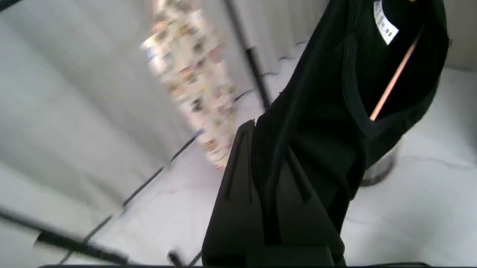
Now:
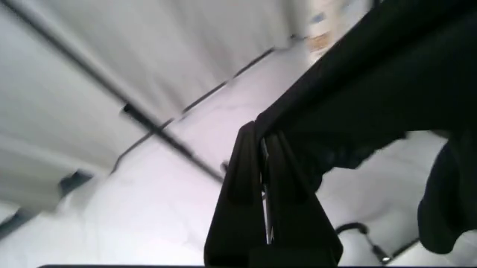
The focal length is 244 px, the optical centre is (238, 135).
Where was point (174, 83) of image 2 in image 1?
[108, 178]
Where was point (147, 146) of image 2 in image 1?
hidden
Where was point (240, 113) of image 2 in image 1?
[181, 196]
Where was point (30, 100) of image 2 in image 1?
out of view
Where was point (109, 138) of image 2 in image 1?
[35, 255]
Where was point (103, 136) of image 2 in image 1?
[28, 255]
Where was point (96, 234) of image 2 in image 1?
out of view
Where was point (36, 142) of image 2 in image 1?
out of view
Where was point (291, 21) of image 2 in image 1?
hidden
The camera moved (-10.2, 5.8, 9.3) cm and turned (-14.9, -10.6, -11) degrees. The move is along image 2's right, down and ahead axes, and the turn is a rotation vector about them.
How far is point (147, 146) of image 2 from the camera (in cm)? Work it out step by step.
Match in image 1: hidden, so can't triangulate
Depth ≈ 153.9 cm
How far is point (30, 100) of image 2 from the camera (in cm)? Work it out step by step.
Match in image 1: out of view, so can't triangulate
Depth ≈ 108.9 cm
